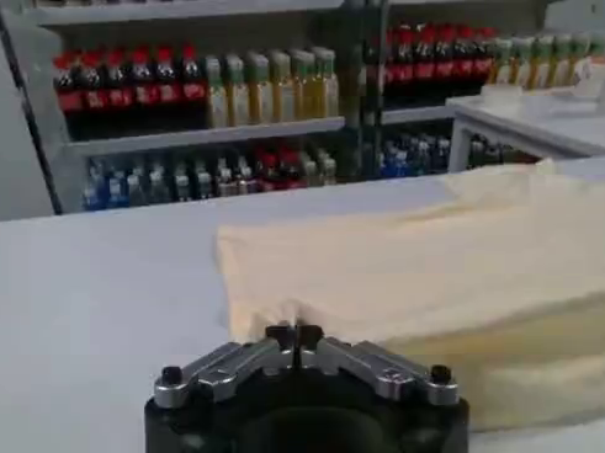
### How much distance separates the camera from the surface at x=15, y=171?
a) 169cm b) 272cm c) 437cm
a)

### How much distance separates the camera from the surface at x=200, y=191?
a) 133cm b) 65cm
a)

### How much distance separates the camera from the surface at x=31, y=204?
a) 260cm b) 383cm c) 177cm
c)

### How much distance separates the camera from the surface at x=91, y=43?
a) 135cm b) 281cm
a)

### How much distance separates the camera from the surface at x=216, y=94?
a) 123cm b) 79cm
a)

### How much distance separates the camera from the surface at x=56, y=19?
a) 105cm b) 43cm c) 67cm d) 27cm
a)

